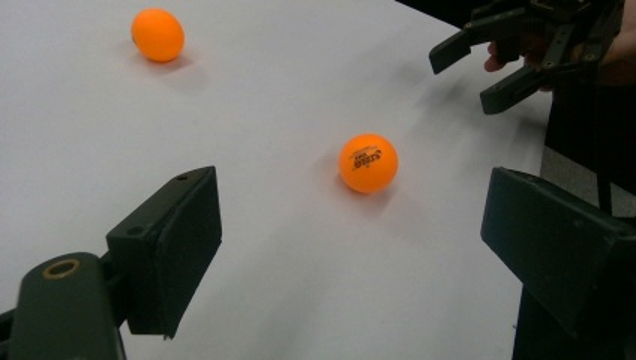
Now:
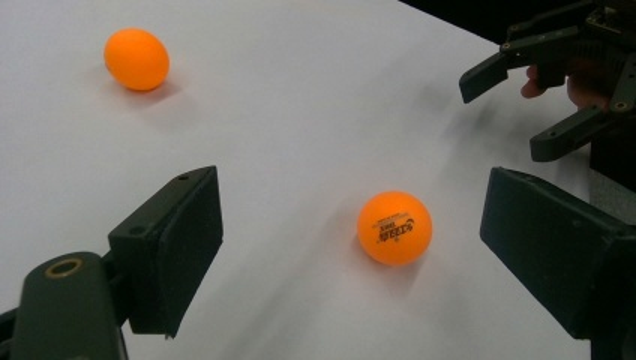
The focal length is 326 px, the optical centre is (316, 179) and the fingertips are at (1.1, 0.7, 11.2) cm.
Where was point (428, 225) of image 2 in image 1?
[393, 157]
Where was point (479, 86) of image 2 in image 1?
[446, 59]
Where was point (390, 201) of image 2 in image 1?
[364, 139]
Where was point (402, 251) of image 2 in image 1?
[373, 177]
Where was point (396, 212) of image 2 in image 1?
[368, 145]
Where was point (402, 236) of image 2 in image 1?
[372, 163]
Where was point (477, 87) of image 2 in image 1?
[445, 60]
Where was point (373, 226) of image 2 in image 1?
[349, 157]
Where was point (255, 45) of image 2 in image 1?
[257, 29]
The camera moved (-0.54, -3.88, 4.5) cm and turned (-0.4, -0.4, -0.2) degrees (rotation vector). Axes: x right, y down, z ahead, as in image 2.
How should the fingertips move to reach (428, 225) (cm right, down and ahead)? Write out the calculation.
Match in image 1: (393, 157)
Lens distortion: small
With the camera's turn undone = (393, 157) rotated by (0.4, 0.4, 0.2) degrees = (396, 155)
Disparity in y = 155 - 225 = -70 px
Pixels from centre = 155 - 179 = -24 px
Depth = (focal length * move down - pixels from centre * move ahead) / disparity = (326 * (-3.88) - (-24) * 4.5) / (-70) = (-1264.88 - (-108)) / (-70) = -1156.88 / (-70) = 16.5 cm
Right of the camera = (x - centre x) * depth / focal length = (428 - 316) * 16.5 / 326 = 5.7 cm
Down from the camera = (y - centre y) * depth / focal length = (225 - 179) * 16.5 / 326 = 2.3 cm
From the fingertips = (right, down, depth) - fingertips = (5.7, 2.3, 16.5) - (1.1, 0.7, 11.2) = (4.6, 1.6, 5.3) cm
Would closing now pinch that exact spot? no
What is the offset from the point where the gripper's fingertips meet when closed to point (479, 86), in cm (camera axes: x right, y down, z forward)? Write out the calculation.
Match in image 1: (446, 59)
Lens distortion: small
With the camera's turn undone = (446, 59) rotated by (0.4, 0.4, 0.2) degrees = (449, 57)
Disparity in x = 449 - 479 = -30 px
Pixels from centre = 449 - 316 = 133 px
Depth = (focal length * move right - pixels from centre * move ahead) / disparity = (326 * (-0.54) - 133 * 4.5) / (-30) = (-176.04 - 598.5) / (-30) = -774.54 / (-30) = 25.8 cm
Right of the camera = (x - centre x) * depth / focal length = (479 - 316) * 25.8 / 326 = 12.9 cm
Down from the camera = (y - centre y) * depth / focal length = (86 - 179) * 25.8 / 326 = -7.4 cm
From the fingertips = (right, down, depth) - fingertips = (12.9, -7.4, 25.8) - (1.1, 0.7, 11.2) = (11.8, -8.1, 14.6) cm
Would closing now pinch that exact spot? no
